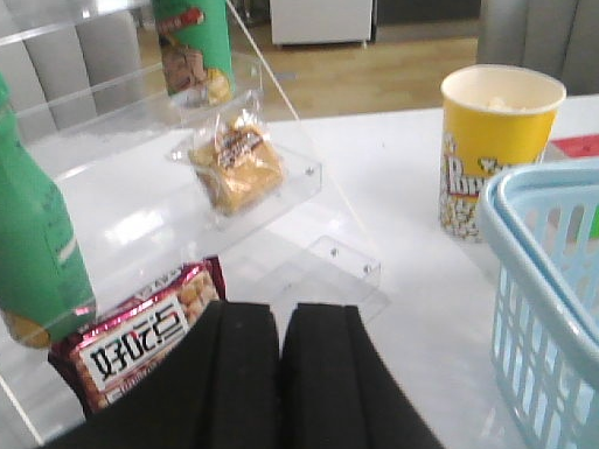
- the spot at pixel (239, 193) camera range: 52.3 cm.
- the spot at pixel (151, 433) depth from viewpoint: 7.2 cm.
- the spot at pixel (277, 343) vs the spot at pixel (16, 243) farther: The spot at pixel (16, 243).
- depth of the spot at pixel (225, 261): 66.0 cm.
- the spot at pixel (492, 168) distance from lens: 59.7 cm.
